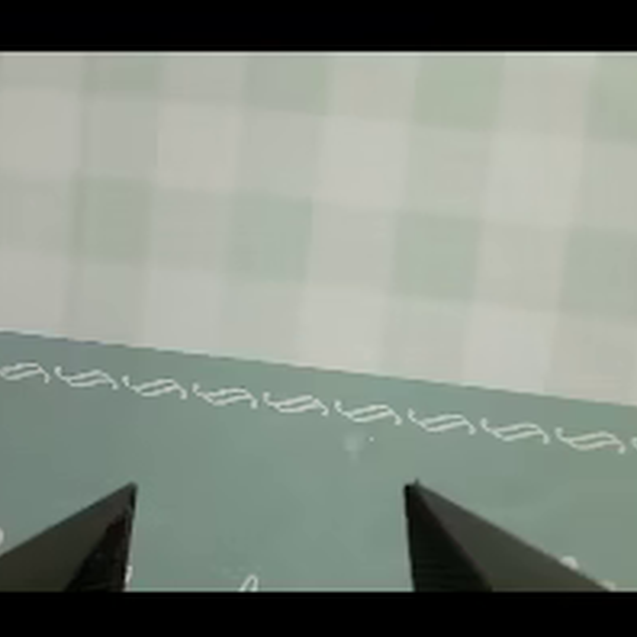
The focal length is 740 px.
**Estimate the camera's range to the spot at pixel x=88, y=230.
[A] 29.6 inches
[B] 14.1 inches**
B

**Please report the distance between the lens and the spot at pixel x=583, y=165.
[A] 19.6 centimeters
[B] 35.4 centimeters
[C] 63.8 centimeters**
B

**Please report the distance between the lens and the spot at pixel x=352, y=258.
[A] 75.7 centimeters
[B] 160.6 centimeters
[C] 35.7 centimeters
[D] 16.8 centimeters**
C

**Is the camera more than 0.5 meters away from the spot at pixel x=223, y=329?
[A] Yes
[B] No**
B

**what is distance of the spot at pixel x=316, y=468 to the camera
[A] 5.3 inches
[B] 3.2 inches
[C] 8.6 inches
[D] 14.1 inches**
D

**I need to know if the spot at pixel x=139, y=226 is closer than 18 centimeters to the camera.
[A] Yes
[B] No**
B

